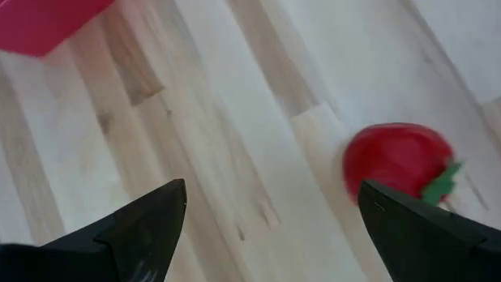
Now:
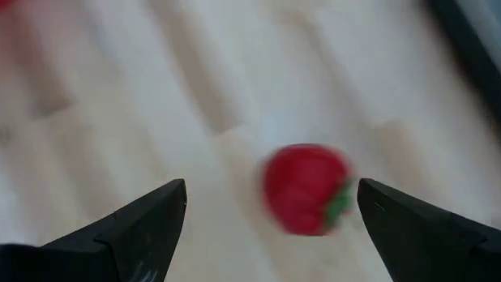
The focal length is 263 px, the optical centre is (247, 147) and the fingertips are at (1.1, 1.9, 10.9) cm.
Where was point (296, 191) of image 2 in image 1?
[386, 175]
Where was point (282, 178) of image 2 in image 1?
[367, 160]
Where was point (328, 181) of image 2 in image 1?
[427, 162]
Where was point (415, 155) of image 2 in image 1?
out of view
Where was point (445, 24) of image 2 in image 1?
out of view
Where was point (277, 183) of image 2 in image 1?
[362, 166]
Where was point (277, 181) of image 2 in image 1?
[361, 164]
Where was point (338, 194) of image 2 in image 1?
[440, 177]
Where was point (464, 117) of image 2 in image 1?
out of view
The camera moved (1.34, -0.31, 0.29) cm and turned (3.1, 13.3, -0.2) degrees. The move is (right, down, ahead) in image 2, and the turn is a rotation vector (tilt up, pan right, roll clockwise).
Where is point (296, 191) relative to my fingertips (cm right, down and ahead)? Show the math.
In image 1: (386, 175)
Lens distortion: small
Corrected for the turn = (386, 175) rotated by (-3.1, -13.3, 0.2) degrees = (316, 187)
Disparity in x = 316 - 296 = 20 px
Pixels from centre = 316 - 247 = 69 px
Depth = (focal length * move right - pixels from centre * move ahead) / disparity = (263 * 1.34 - 69 * 0.29) / 20 = (352.42 - 20.01) / 20 = 332.41 / 20 = 16.6 cm
Right of the camera = (x - centre x) * depth / focal length = (296 - 247) * 16.6 / 263 = 3.1 cm
Down from the camera = (y - centre y) * depth / focal length = (191 - 147) * 16.6 / 263 = 2.8 cm
From the fingertips = (right, down, depth) - fingertips = (3.1, 2.8, 16.6) - (1.1, 1.9, 10.9) = (2.0, 0.9, 5.7) cm
Would closing now pinch that exact spot? no
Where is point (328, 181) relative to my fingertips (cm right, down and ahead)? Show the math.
In image 1: (427, 162)
Lens distortion: small
Corrected for the turn = (427, 162) rotated by (-3.1, -13.3, 0.2) degrees = (349, 174)
Disparity in x = 349 - 328 = 21 px
Pixels from centre = 349 - 247 = 102 px
Depth = (focal length * move right - pixels from centre * move ahead) / disparity = (263 * 1.34 - 102 * 0.29) / 21 = (352.42 - 29.58) / 21 = 322.84 / 21 = 15.4 cm
Right of the camera = (x - centre x) * depth / focal length = (328 - 247) * 15.4 / 263 = 4.7 cm
Down from the camera = (y - centre y) * depth / focal length = (181 - 147) * 15.4 / 263 = 2.0 cm
From the fingertips = (right, down, depth) - fingertips = (4.7, 2.0, 15.4) - (1.1, 1.9, 10.9) = (3.6, 0.1, 4.5) cm
Would closing now pinch that exact spot? no
